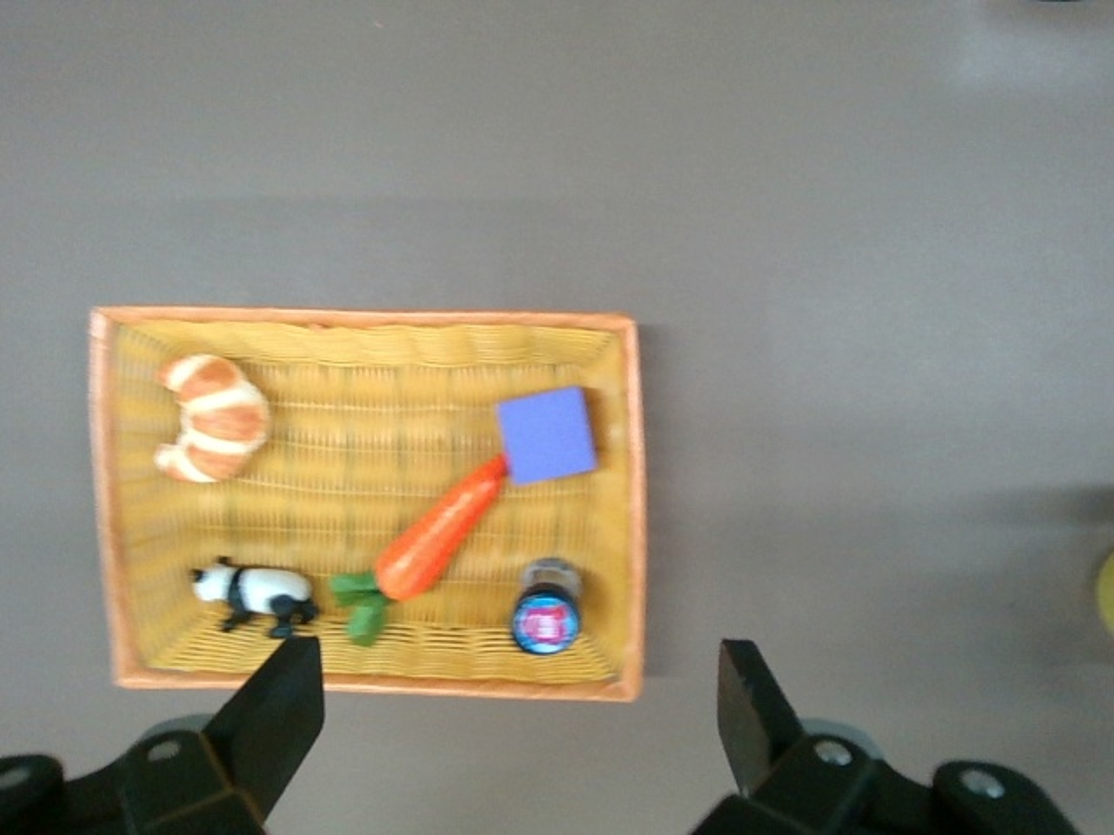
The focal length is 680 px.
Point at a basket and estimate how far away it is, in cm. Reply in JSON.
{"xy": [380, 399], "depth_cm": 54.5}
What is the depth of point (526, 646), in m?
0.466
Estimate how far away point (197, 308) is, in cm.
48.8
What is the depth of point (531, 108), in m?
0.532
